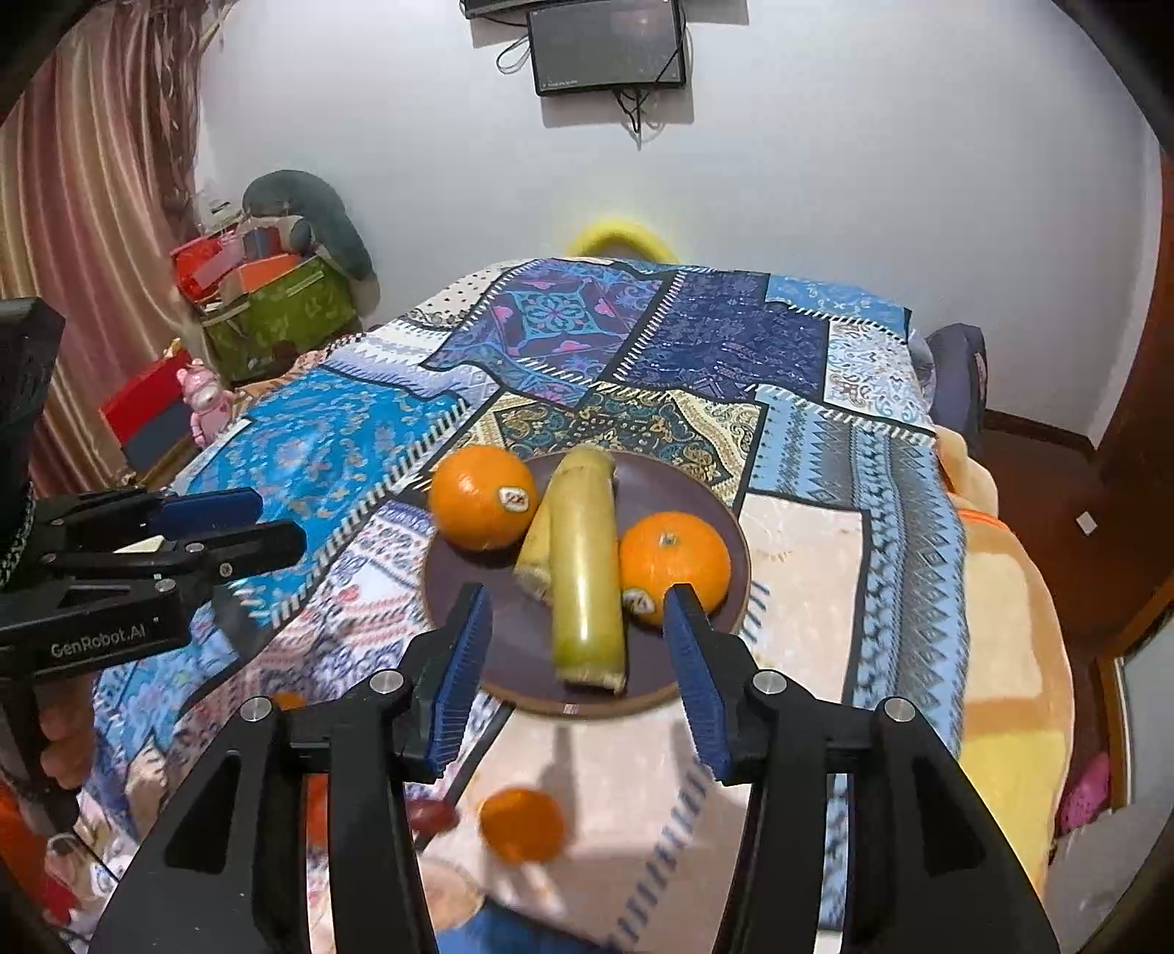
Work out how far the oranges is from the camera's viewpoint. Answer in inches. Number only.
10.1

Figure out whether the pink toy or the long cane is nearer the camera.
long cane

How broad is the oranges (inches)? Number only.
2.6

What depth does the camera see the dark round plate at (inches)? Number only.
9.3

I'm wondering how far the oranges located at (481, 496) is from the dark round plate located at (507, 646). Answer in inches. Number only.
3.4

